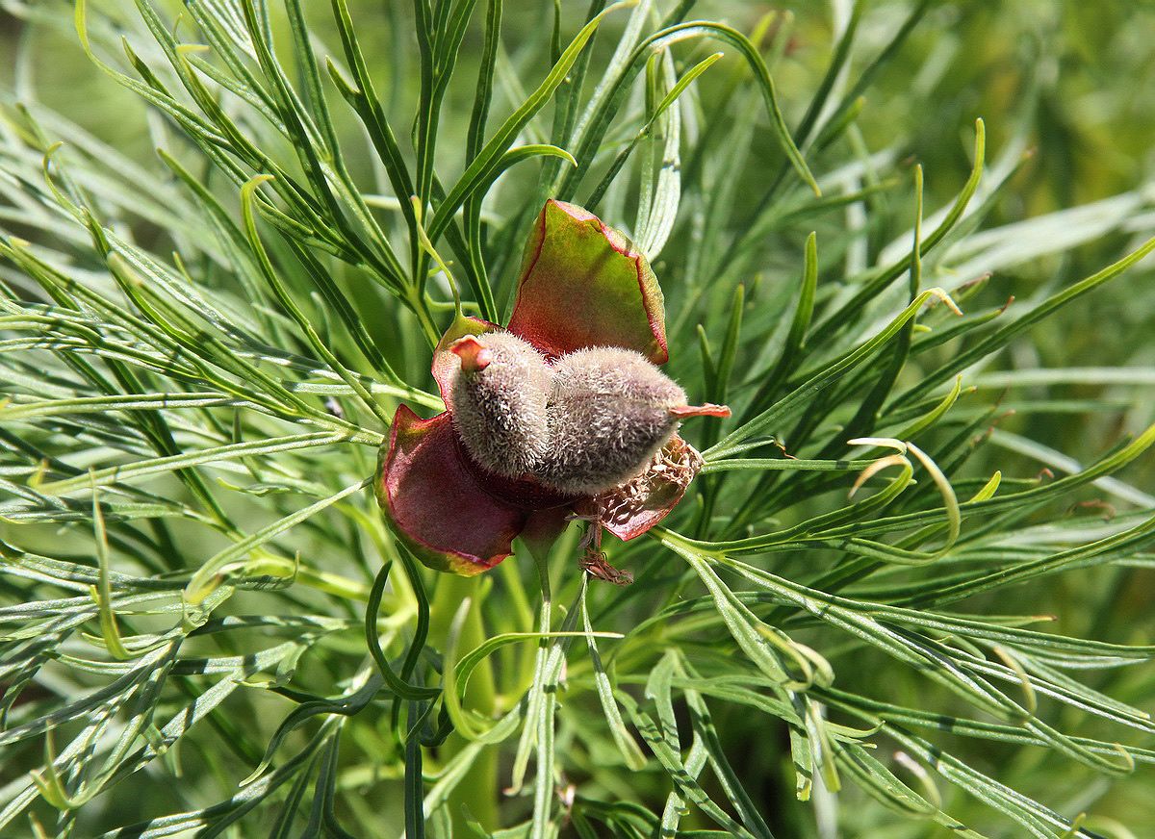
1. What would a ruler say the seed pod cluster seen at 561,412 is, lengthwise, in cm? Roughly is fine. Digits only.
3
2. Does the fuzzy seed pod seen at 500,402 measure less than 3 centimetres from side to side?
Yes
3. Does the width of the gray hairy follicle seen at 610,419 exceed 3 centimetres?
No
